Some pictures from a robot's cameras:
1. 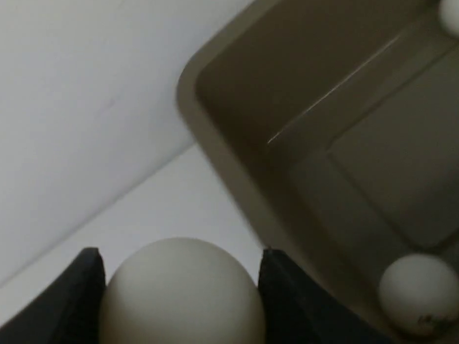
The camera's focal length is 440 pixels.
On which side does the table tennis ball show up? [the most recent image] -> right
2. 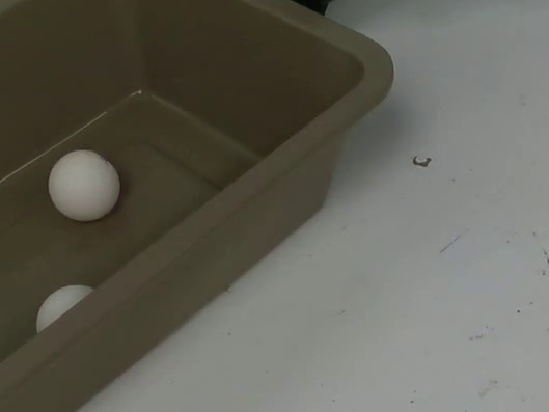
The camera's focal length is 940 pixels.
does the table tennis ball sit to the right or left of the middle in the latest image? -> left
